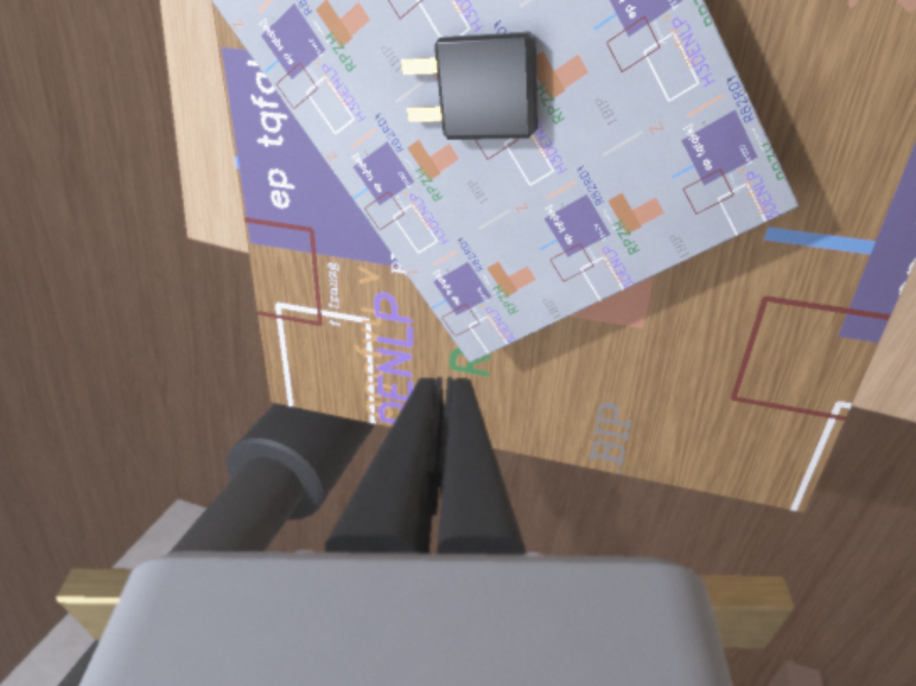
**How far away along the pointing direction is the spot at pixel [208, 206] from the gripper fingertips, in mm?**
290 mm.

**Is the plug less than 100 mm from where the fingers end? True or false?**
False.

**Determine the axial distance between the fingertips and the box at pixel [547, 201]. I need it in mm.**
198 mm.

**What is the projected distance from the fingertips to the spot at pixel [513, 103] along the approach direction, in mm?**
197 mm.

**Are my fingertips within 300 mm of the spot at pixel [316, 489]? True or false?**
False.

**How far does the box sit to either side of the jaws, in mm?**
Right 39 mm.

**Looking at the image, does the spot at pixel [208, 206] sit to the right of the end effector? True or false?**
False.

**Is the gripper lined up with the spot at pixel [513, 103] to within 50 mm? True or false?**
True.

